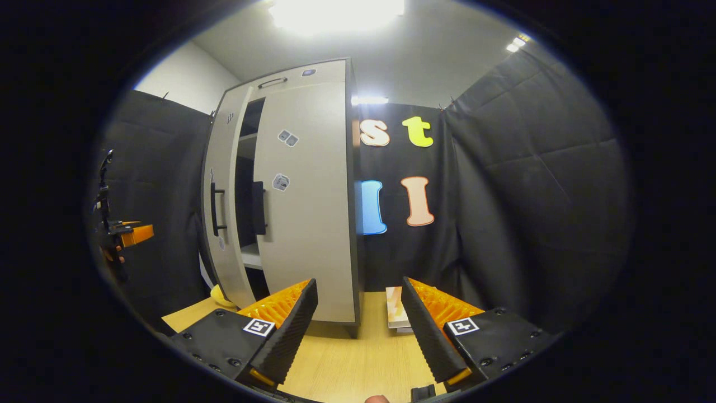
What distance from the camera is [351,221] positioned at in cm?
41.5

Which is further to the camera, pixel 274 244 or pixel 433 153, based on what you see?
pixel 433 153

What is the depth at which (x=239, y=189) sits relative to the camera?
2.234ft

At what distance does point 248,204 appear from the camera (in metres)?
0.739

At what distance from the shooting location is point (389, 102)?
1114 mm

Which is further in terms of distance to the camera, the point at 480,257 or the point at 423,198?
the point at 423,198

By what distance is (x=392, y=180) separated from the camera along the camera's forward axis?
100.2 cm

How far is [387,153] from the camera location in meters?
1.011

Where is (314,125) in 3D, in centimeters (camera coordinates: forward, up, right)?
(40.4, 23.3, -11.6)

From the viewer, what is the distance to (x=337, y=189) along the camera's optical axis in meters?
0.413

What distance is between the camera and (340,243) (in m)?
0.415

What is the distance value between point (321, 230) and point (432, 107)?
1.314 metres

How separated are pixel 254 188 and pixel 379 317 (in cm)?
72.4

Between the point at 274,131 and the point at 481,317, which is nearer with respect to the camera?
the point at 481,317

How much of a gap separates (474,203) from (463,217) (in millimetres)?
134

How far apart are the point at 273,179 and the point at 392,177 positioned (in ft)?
2.398

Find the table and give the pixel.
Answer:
(346, 359)

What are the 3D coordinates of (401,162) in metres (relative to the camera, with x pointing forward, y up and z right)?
(1.019, 0.296, 0.250)
